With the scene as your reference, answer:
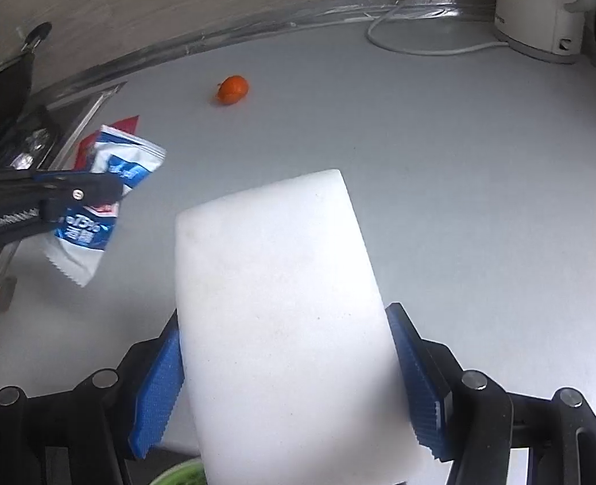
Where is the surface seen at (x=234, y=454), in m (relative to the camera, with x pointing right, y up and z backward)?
(-0.017, -0.061, -0.087)

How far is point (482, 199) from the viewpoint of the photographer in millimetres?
248

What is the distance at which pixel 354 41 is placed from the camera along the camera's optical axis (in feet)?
1.451

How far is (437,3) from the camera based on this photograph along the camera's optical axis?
449mm

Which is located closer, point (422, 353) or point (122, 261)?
point (422, 353)

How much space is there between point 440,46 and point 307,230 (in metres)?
0.430

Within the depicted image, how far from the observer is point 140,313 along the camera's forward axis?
0.250m

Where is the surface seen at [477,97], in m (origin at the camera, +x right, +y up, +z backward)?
(0.196, 0.153, -0.324)

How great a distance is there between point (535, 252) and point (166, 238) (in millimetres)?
294

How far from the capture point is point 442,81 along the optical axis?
34.9 centimetres

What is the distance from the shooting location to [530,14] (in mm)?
317

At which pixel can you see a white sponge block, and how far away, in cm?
[282, 336], 10.2 cm

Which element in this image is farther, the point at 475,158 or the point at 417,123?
the point at 417,123

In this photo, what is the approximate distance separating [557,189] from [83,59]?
2.591 feet

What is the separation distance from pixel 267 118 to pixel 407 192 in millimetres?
181

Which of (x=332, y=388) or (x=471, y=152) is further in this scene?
(x=471, y=152)

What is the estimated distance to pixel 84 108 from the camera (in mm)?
499

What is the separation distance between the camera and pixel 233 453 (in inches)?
3.43
